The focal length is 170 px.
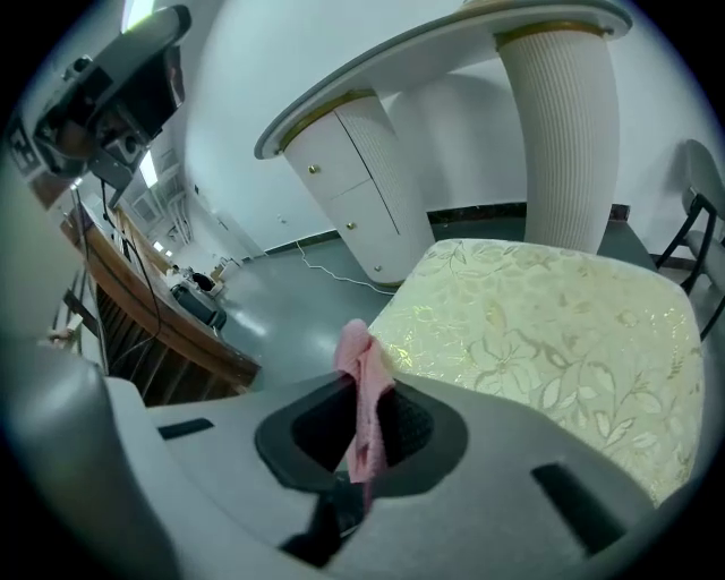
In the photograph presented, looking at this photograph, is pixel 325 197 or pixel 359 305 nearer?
pixel 325 197

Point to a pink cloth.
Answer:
(363, 398)

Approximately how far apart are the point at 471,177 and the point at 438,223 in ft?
1.12

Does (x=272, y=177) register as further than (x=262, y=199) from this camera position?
No

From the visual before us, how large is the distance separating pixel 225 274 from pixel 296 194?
160.48 inches

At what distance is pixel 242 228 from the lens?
2.38 meters

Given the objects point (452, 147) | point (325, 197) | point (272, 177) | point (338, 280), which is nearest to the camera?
point (325, 197)

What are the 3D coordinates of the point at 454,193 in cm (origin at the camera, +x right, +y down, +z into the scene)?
(48.4, -49.3, 78.5)

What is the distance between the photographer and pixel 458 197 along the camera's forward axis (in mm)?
794

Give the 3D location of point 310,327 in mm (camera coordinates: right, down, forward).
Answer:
(-301, 241, 914)

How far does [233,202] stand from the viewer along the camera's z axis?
188.5 cm

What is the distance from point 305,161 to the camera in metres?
0.44

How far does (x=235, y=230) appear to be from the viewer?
2626mm

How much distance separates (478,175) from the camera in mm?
651

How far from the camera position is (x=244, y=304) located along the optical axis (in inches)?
69.01

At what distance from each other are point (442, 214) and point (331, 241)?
40.57 inches

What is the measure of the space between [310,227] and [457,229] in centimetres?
132.3

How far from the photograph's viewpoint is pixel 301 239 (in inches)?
72.34
